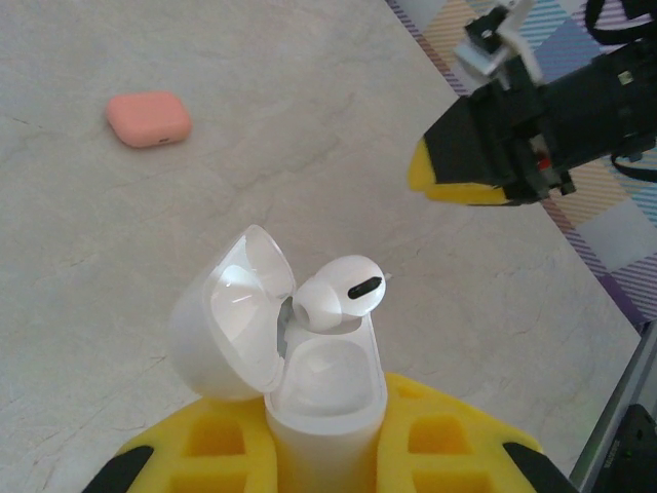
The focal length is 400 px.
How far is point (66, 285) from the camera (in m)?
0.241
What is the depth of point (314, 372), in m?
0.074
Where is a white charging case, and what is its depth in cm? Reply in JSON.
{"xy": [326, 395], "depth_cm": 6.8}
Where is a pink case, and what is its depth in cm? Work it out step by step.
Location: (149, 119)
Endpoints: (109, 124), (189, 114)
Size in the image = sqrt((189 - 109)**2 + (124 - 114)**2) = 81 px
Real size ~ 6.1 cm
Distance from the camera = focal length * real size / size in the image = 400 * 6.1 / 81 = 30.1 cm
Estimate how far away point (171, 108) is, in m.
0.322
